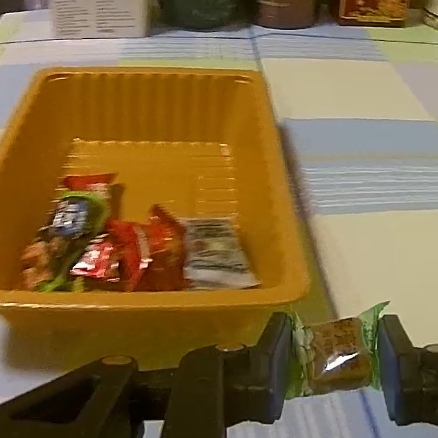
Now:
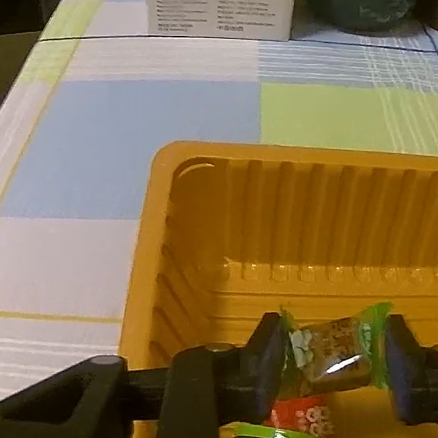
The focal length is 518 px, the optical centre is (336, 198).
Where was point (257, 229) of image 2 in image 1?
[92, 118]
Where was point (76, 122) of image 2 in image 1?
[1, 86]
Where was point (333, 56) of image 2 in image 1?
[173, 44]
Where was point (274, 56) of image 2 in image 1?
[133, 46]
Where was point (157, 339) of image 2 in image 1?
[20, 139]
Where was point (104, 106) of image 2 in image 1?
[19, 77]
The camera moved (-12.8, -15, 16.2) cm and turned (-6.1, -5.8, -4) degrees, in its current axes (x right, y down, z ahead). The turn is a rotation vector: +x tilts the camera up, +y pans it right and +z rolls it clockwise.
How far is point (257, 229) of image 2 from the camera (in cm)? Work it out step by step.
In image 1: (92, 118)
Lens distortion: too large to triangulate
Estimated depth ≈ 27.6 cm
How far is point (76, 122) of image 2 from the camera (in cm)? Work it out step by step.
In image 1: (1, 86)
Lens distortion: too large to triangulate
Estimated depth ≈ 34.8 cm
